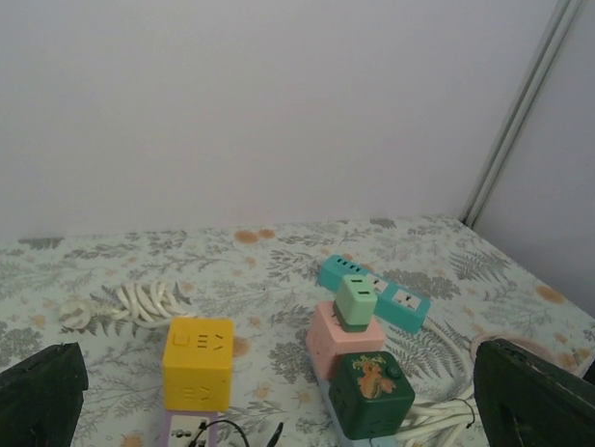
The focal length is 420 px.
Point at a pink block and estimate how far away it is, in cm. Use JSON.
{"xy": [331, 343], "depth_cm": 41.5}
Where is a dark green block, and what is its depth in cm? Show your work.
Pixel: (370, 389)
Edges: (331, 399), (412, 389)
Apparent span = √((412 - 331)² + (399 - 389)²) = 82 px
Real span ≈ 7.5 cm
Distance = focal length · real span / apparent span = 420 · 7.5 / 82 = 38.4 cm
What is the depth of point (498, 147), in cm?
85.8
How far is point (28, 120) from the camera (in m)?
0.520
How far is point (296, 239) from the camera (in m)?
0.726
